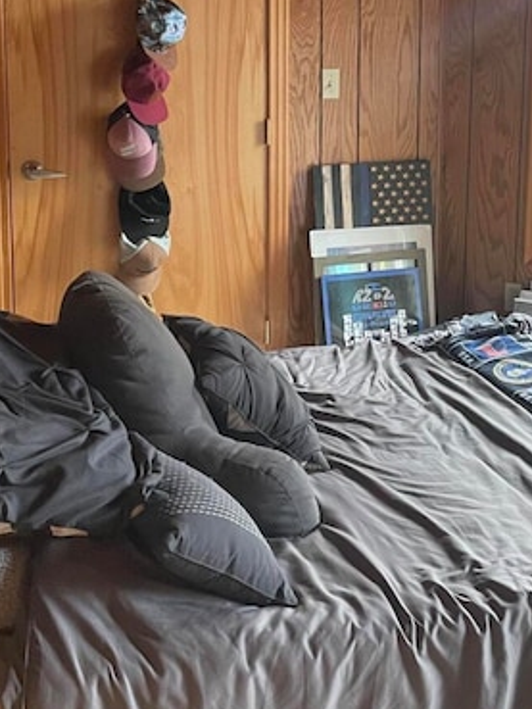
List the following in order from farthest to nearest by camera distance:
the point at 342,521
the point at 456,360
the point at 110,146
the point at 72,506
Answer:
the point at 110,146 > the point at 456,360 > the point at 342,521 > the point at 72,506

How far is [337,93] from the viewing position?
4318 millimetres

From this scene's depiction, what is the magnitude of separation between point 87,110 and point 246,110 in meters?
0.54

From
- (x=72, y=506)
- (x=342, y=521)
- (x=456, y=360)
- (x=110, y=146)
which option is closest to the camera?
(x=72, y=506)

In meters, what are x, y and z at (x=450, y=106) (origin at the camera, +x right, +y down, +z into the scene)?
(0.65, -0.88, 4.46)

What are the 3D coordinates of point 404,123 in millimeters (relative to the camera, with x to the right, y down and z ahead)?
(485, -808, 4435)

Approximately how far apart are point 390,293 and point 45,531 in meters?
2.57

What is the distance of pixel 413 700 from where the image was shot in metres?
2.01

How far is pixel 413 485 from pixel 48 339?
0.76 metres

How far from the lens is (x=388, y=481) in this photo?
8.37 ft

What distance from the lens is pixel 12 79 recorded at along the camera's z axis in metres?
3.89

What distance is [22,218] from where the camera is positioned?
158 inches

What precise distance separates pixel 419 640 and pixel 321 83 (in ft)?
8.64

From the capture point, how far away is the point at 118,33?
3.98 m

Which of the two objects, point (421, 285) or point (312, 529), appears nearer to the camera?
point (312, 529)

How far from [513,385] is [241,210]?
60.0 inches

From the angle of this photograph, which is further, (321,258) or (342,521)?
(321,258)

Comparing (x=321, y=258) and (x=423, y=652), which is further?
(x=321, y=258)

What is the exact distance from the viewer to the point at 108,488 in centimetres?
202

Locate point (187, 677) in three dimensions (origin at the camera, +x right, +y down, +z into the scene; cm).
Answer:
(-11, 46, 193)

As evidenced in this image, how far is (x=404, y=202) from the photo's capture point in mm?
4437

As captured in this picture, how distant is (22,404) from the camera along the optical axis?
2.09m

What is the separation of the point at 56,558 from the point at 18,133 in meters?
2.18
